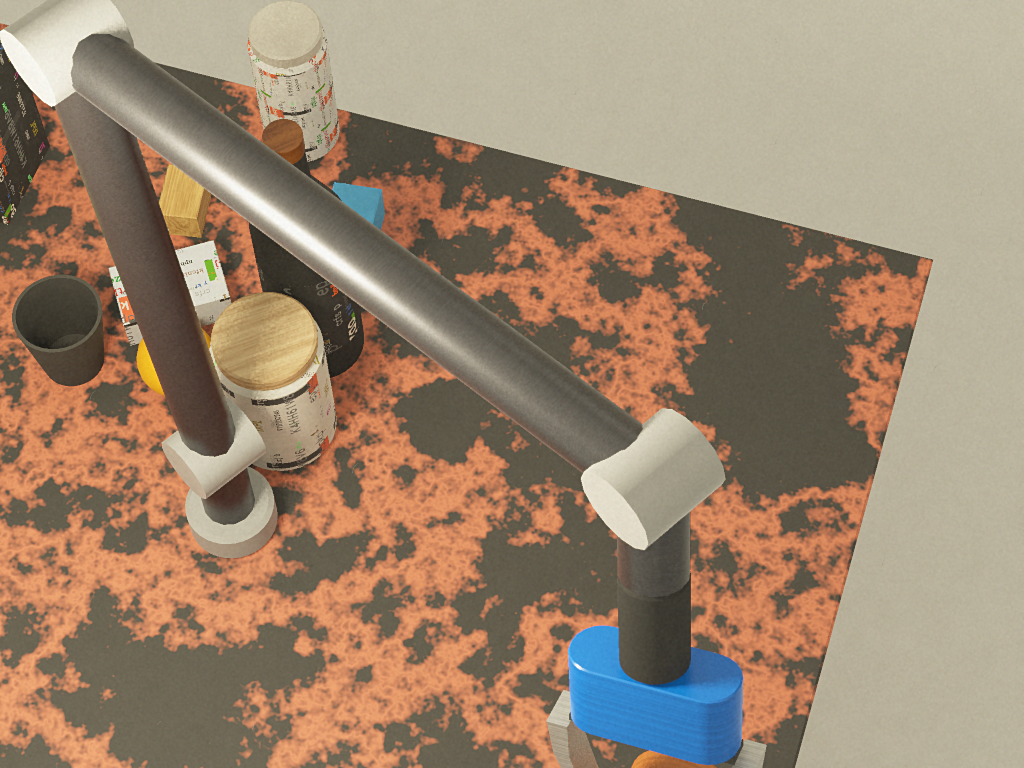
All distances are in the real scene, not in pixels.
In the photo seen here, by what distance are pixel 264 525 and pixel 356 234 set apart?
0.583 meters

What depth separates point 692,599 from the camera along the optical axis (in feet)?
6.177

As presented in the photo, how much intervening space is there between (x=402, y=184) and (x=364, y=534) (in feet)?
1.105

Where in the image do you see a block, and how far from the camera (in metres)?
(183, 203), 2.033 metres

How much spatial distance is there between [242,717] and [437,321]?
615mm

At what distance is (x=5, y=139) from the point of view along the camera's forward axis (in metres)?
2.005

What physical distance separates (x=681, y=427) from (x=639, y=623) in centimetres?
12.8

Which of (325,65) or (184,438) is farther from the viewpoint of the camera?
(325,65)

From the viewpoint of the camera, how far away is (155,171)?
2087mm

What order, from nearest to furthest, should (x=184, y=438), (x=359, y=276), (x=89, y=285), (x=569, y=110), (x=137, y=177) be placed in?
(x=359, y=276)
(x=137, y=177)
(x=184, y=438)
(x=89, y=285)
(x=569, y=110)

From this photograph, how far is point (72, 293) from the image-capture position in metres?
1.961

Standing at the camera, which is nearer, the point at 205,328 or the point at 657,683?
the point at 657,683

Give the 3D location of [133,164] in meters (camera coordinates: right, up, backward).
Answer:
(-0.239, 0.138, -1.502)

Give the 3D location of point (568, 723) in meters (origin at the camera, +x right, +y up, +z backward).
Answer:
(0.034, -0.206, -1.446)

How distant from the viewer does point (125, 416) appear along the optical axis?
1.971m

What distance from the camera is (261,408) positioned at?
6.047 ft

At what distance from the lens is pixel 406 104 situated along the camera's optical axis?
3051 mm

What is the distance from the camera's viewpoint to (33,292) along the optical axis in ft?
6.388
